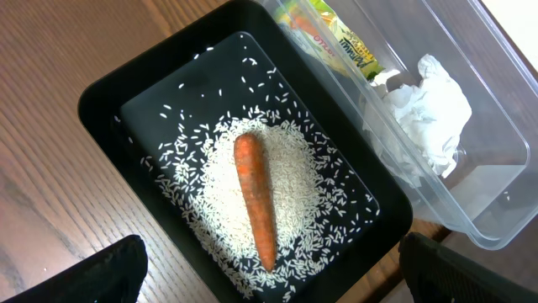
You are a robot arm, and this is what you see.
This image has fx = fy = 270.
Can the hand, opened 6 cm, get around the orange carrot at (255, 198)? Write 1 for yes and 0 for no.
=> 1
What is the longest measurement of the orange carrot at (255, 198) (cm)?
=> My estimate is 13.0 cm.
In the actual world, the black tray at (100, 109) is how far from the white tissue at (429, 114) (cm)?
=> Best guess: 31.7 cm.
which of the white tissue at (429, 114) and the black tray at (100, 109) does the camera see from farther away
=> I'd go with the white tissue.
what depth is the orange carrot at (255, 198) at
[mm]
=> I'd say 247 mm.
